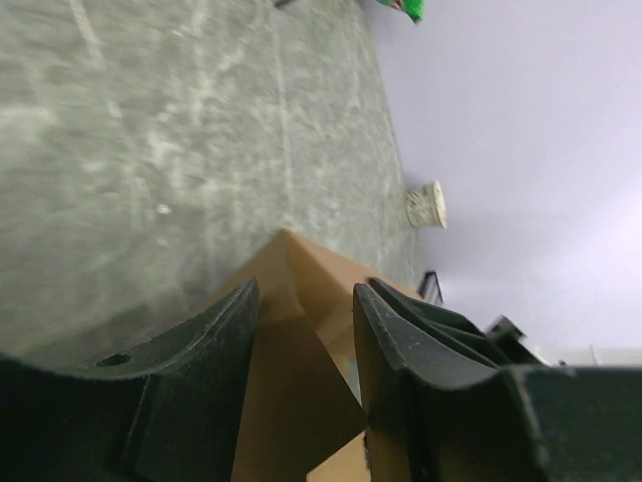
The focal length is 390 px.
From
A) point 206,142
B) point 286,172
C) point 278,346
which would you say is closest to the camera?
point 278,346

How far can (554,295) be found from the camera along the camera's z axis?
2.444 ft

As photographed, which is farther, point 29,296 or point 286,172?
point 286,172

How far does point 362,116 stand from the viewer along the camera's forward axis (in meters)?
0.57

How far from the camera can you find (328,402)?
5.02 inches

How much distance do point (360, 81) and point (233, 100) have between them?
13.81 inches

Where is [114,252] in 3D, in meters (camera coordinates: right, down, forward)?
(-0.099, 0.004, 0.188)

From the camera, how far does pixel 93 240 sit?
0.18 m

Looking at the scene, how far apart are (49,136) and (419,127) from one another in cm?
67.2

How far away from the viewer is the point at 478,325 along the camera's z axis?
827 mm

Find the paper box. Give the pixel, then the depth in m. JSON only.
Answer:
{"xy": [301, 402], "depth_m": 0.131}

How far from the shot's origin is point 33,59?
169 millimetres

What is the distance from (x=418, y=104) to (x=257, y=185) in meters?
0.53

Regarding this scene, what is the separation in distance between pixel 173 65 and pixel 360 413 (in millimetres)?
229

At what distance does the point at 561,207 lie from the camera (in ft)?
2.27

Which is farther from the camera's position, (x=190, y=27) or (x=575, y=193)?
(x=575, y=193)

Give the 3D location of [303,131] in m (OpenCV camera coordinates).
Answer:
(-0.016, -0.112, 0.391)

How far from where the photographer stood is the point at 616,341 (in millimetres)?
725
